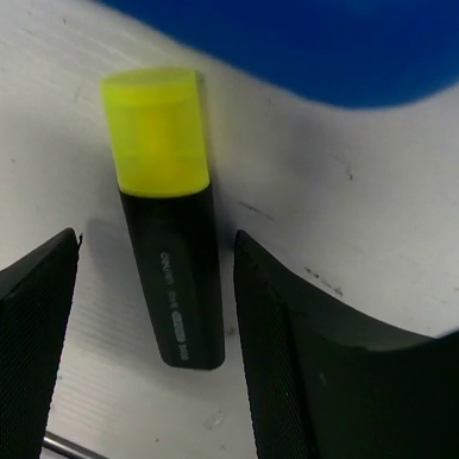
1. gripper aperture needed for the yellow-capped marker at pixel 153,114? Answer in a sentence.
I'd estimate 2.5 centimetres.
